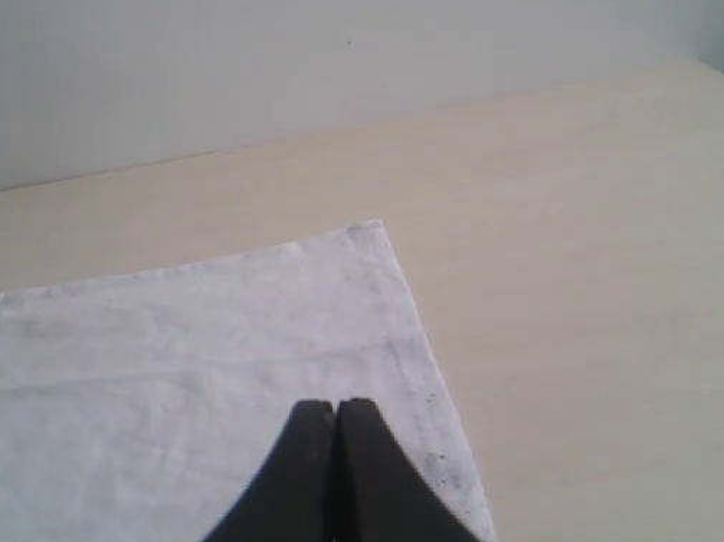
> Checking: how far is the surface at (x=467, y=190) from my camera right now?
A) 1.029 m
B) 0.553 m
B
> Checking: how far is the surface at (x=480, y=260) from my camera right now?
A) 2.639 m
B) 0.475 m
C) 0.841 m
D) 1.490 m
B
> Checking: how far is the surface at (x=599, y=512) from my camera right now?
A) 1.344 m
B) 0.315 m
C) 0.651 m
B
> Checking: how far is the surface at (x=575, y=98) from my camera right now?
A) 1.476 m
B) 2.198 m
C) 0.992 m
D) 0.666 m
D
